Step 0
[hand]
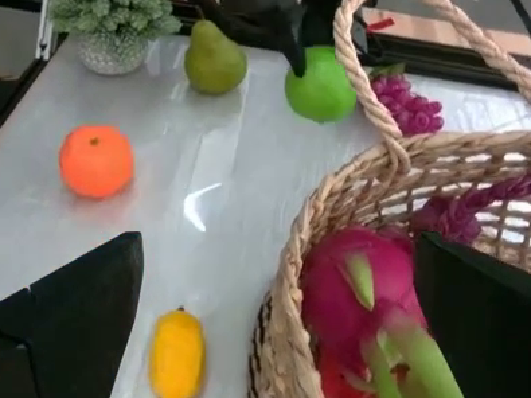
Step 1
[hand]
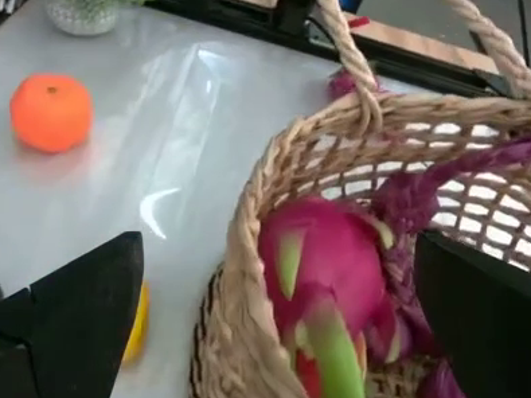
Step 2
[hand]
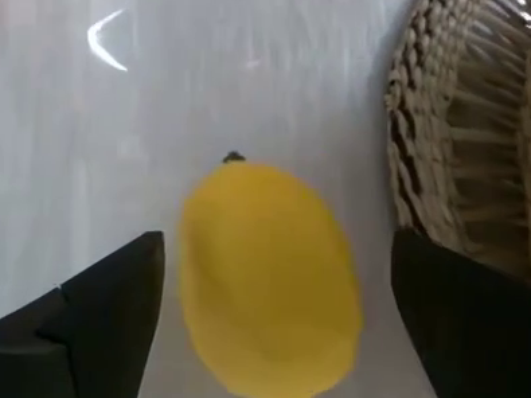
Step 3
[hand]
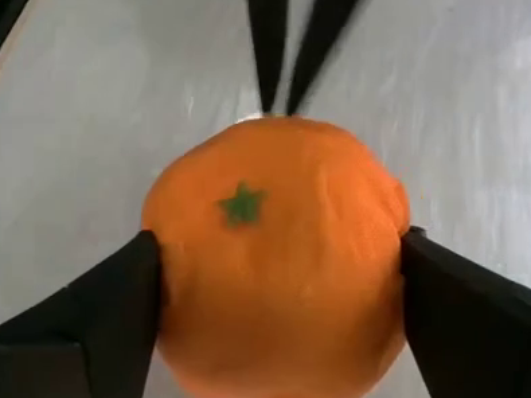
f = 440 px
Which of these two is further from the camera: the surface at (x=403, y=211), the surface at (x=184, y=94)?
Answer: surface at (x=184, y=94)
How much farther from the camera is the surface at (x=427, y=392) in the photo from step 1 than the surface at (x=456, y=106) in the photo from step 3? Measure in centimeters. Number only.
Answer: 12.6
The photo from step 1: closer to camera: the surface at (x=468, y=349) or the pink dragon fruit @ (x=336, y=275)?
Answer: surface at (x=468, y=349)
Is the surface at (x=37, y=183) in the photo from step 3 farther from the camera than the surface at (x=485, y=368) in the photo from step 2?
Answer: Yep
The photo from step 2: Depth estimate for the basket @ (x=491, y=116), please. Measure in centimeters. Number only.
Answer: 18.4
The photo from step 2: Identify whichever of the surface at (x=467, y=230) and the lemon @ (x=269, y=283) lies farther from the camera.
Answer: surface at (x=467, y=230)
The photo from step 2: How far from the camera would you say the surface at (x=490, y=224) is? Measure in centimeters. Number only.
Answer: 16.8
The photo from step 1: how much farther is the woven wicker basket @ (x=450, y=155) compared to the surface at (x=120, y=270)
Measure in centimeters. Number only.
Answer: 21.0
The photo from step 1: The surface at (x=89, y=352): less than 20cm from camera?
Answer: Yep
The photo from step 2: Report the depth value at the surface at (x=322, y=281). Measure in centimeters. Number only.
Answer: 11.2
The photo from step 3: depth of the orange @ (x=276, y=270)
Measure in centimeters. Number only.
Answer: 8.7
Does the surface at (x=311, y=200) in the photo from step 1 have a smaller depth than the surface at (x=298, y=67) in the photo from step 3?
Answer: Nope
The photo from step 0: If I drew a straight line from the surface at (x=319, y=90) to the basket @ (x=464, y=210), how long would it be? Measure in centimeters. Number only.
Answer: 24.3
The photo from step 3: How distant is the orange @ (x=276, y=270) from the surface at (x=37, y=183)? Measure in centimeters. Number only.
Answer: 11.3
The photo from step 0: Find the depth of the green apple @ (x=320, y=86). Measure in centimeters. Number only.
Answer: 49.6
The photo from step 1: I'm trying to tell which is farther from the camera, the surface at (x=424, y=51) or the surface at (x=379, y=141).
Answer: surface at (x=424, y=51)
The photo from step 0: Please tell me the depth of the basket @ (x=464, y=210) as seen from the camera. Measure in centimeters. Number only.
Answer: 31.1
